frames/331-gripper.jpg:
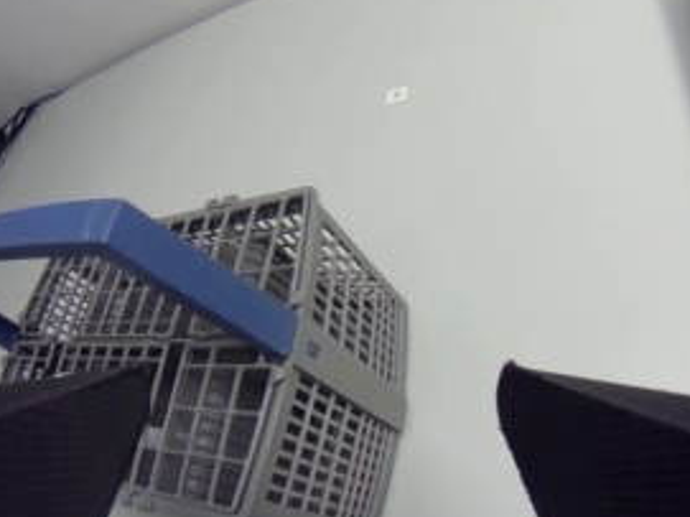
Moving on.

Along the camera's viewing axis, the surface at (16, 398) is 6.8 cm out.
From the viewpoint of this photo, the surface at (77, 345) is 28.9 cm away.
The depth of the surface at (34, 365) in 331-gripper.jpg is 30.4 cm.
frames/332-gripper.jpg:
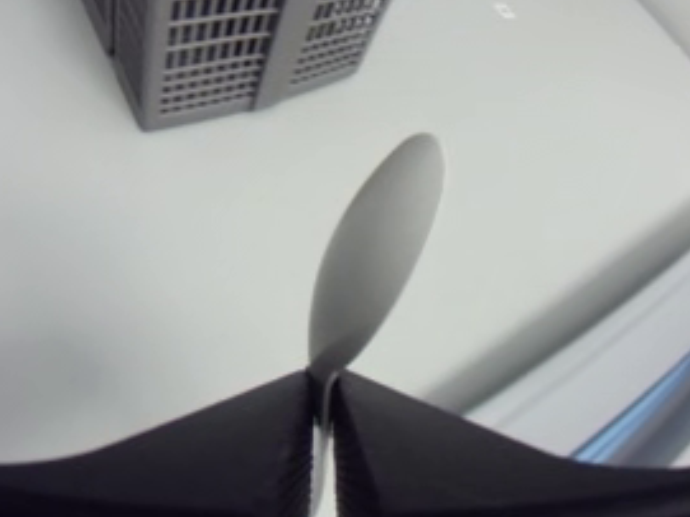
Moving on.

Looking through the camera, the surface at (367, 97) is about 35.2 cm away.
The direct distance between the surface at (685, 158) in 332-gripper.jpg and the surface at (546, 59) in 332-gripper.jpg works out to 15.8 cm.
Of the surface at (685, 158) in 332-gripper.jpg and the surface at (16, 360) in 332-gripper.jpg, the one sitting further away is the surface at (685, 158) in 332-gripper.jpg.
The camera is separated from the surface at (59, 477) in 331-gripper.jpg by 7.4 cm.
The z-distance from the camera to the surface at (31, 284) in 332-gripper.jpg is 23.6 cm.
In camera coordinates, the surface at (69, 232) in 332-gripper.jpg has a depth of 25.3 cm.
